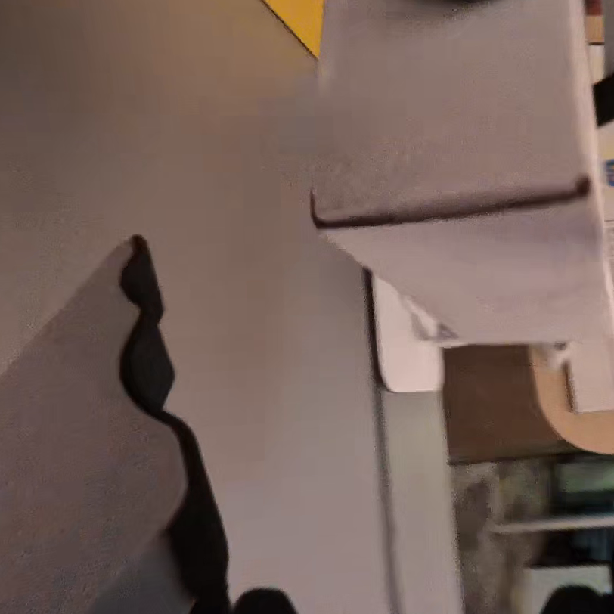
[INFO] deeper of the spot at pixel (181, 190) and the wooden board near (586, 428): wooden board near (586, 428)
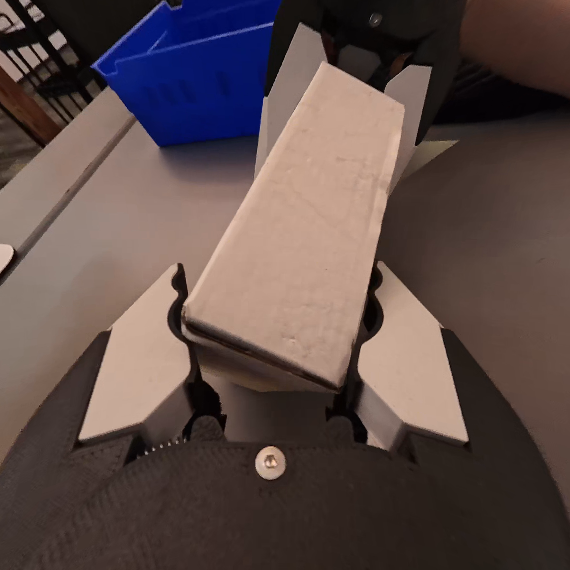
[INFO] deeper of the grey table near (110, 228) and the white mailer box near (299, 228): grey table
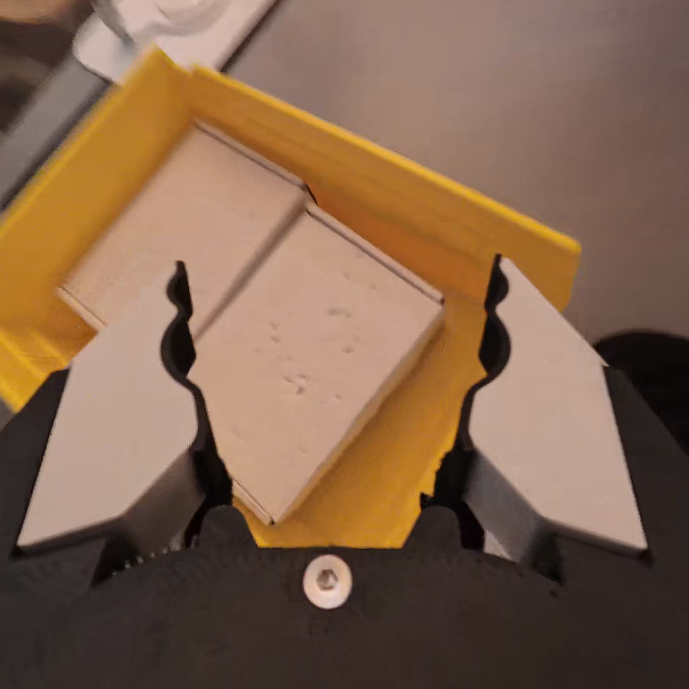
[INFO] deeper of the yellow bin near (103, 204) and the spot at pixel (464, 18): spot at pixel (464, 18)
